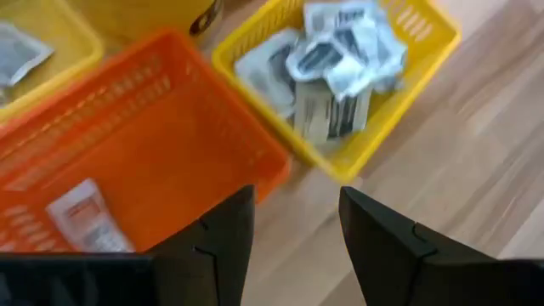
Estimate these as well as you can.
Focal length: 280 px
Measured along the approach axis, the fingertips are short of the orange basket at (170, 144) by 0.097 meters.
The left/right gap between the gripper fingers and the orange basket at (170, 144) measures 0.087 meters to the left.
